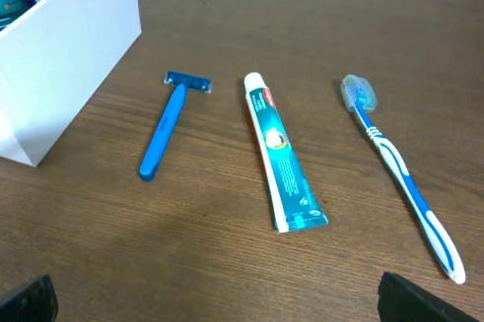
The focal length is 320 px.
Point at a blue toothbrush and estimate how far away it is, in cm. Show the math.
Location: (358, 95)
Opposite edges: (348, 76), (456, 283)
Size in the image = √((456 - 348)² + (283 - 76)²) = 233 px
Actual size ≈ 18.9 cm
Depth = focal length × actual size / size in the image = 320 × 18.9 / 233 = 26.0 cm
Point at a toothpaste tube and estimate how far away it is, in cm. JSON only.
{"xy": [299, 216], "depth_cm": 21.6}
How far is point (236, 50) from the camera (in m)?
0.34
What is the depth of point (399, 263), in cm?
21.0
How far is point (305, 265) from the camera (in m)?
0.20
